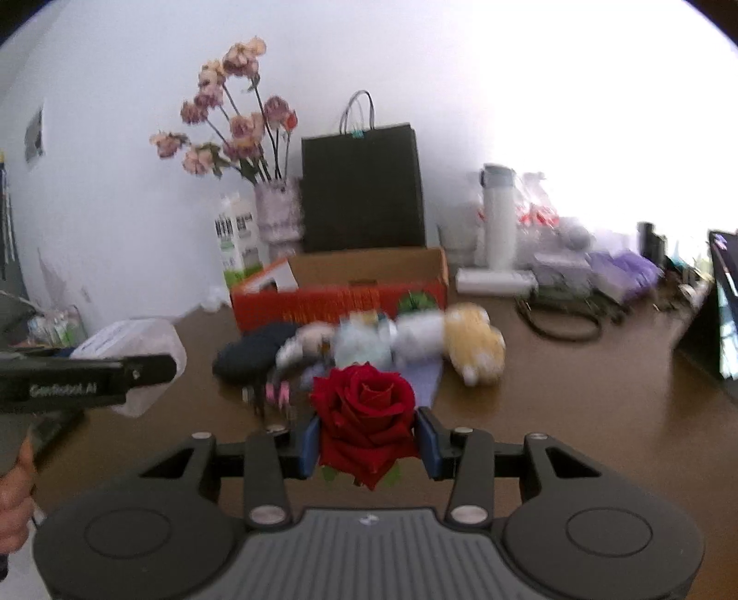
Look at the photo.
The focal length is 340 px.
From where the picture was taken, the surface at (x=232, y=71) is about 450 millimeters away.
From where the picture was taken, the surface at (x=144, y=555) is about 38 millimeters away.
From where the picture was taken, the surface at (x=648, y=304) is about 489 millimeters away.
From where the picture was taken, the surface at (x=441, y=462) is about 93 millimeters away.
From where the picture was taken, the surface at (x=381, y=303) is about 473 millimeters away.
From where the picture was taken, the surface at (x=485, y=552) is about 45 millimeters away.
